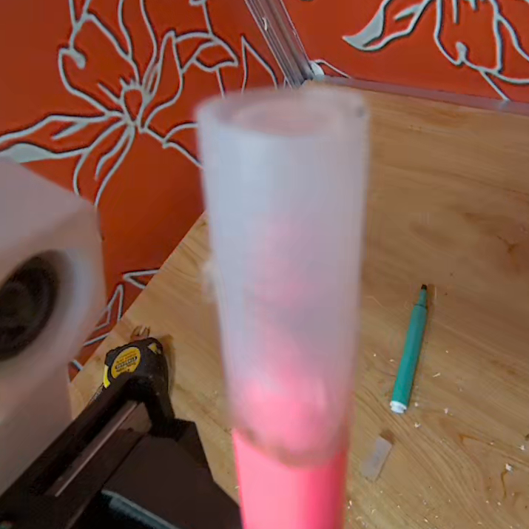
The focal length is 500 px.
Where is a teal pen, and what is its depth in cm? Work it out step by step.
Location: (408, 350)
Opposite edges: (397, 413), (426, 285)
Span in the image = √((426 − 397)² + (413 − 285)²) = 131 px
True span ≈ 12.4 cm
Depth = focal length × true span / span in the image = 500 × 12.4 / 131 = 47.3 cm
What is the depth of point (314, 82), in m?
0.786
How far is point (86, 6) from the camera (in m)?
0.588
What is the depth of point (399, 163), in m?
0.607
